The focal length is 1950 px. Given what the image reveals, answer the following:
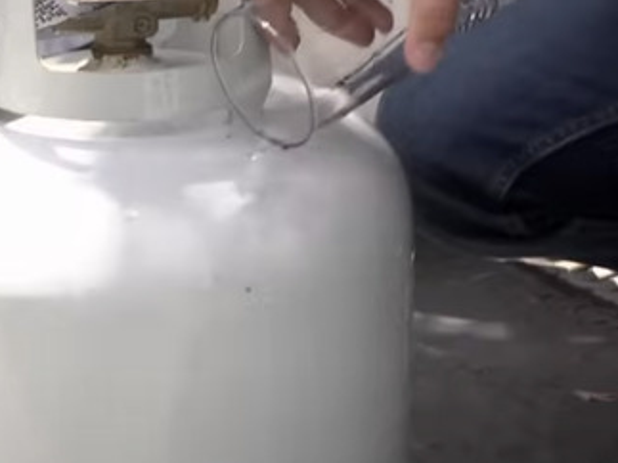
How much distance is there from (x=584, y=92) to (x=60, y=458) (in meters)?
0.37

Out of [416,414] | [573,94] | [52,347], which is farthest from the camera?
[416,414]

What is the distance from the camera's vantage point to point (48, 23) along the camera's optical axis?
92 centimetres

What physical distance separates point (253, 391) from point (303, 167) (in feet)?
0.33

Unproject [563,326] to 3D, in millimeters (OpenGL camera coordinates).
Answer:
(182, -68, -1396)

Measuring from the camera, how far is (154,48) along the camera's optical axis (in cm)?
93

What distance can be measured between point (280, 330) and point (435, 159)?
280 mm

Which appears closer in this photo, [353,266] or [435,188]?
[353,266]

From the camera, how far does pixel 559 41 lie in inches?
41.8

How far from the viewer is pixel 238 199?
0.83 meters

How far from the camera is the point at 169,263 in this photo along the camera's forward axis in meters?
0.81

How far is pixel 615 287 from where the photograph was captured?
1.46 m

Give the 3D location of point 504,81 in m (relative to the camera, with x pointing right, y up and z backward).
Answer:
(0.11, 0.08, -1.06)

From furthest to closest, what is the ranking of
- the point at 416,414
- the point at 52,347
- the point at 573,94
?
the point at 416,414
the point at 573,94
the point at 52,347

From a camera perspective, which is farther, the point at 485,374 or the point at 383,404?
the point at 485,374

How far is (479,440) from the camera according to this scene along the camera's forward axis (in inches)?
48.1

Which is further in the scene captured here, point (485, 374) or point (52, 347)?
point (485, 374)

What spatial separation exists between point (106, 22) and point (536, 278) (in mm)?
665

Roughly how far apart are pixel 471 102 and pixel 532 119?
4 centimetres

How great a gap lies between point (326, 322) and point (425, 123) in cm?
27

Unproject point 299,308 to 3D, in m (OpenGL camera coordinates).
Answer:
(0.00, -0.03, -0.83)

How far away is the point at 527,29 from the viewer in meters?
1.08

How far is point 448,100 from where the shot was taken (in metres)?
1.08
